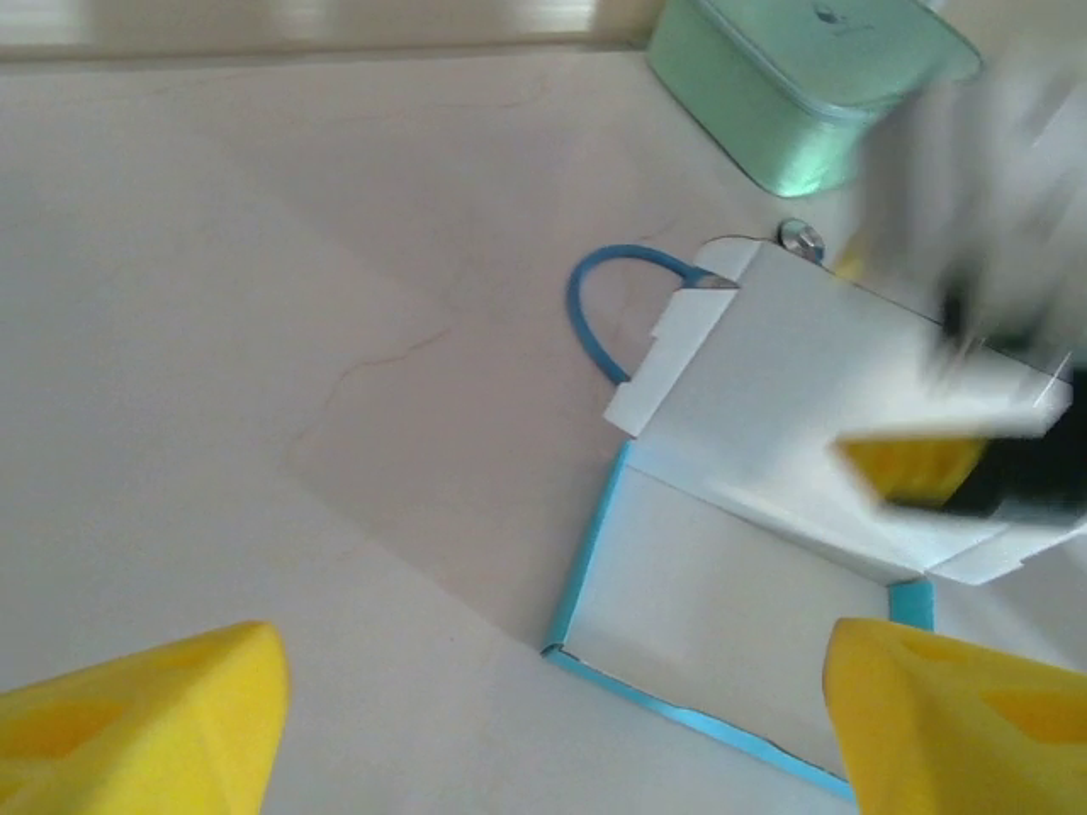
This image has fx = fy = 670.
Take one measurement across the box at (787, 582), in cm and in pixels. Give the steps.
Actual size ≈ 22.5 cm
Edges: (714, 736), (916, 315)
Apparent size = √((916 − 714)² + (736 − 315)²) = 467 px
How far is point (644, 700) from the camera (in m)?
0.337
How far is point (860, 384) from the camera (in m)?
0.305
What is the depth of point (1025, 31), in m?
0.699
